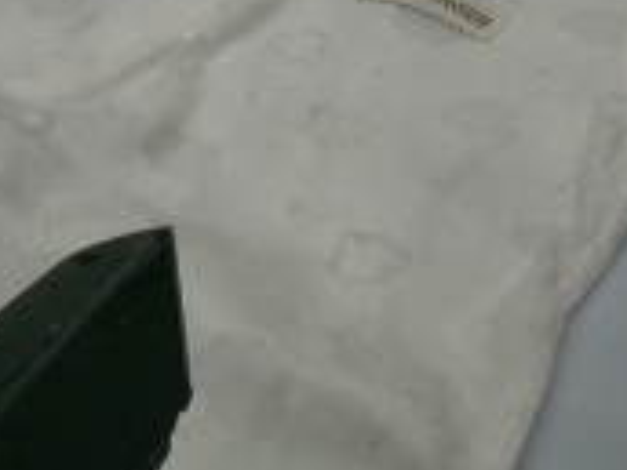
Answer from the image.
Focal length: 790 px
In terms of distance to the camera, which is greater: point [504, 125] or the small sewn label at [442, 1]? Answer: the small sewn label at [442, 1]
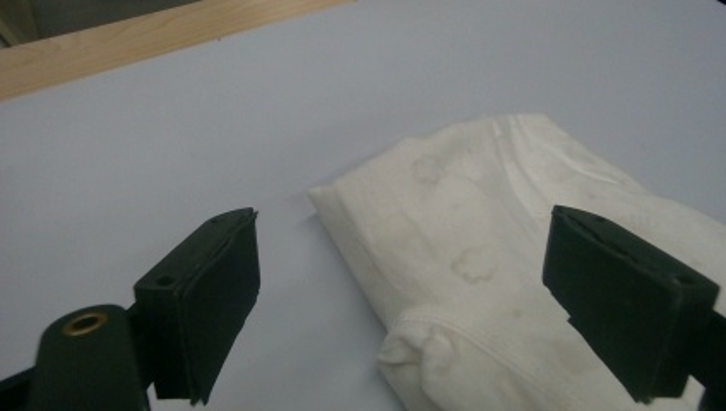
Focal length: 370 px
In terms of distance to the camera, which is greater: the cloth at [480, 257] or point [583, 23]? Answer: point [583, 23]
